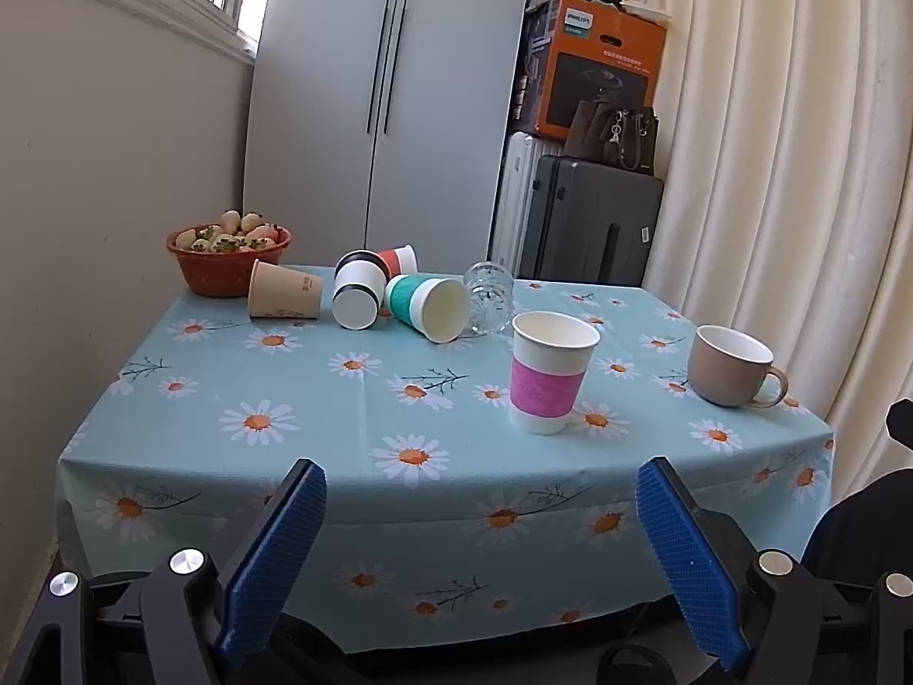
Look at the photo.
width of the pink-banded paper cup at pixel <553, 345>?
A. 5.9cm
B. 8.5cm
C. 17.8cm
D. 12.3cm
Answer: A. 5.9cm
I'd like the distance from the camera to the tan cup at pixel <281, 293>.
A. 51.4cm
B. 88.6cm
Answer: A. 51.4cm
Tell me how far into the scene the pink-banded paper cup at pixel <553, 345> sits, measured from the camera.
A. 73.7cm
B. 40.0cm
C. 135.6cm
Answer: B. 40.0cm
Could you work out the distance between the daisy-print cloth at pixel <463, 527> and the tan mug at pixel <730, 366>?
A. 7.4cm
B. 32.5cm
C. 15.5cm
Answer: B. 32.5cm
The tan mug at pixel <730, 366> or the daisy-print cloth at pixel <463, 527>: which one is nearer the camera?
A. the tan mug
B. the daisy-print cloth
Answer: B. the daisy-print cloth
